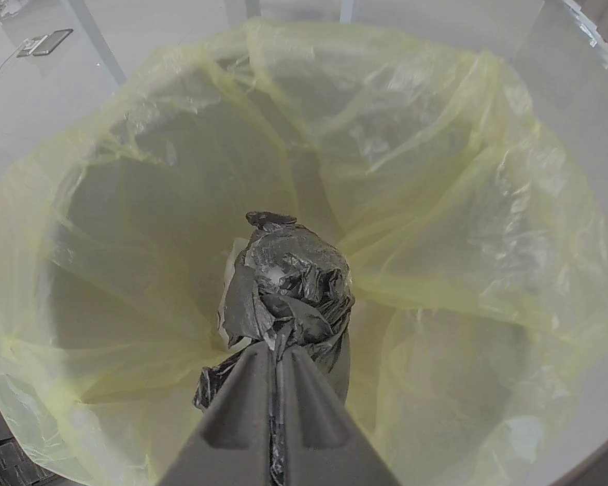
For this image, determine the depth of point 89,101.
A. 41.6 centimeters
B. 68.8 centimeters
A.
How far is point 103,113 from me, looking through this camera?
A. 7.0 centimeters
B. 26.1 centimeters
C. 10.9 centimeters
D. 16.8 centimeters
C.
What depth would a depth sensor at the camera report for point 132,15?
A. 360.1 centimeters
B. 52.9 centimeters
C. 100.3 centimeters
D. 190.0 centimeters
B.
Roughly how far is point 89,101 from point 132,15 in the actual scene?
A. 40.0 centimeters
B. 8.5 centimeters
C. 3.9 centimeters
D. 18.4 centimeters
A.
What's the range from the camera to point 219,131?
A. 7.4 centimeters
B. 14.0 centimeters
B.
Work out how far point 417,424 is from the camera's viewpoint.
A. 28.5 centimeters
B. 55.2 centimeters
A.
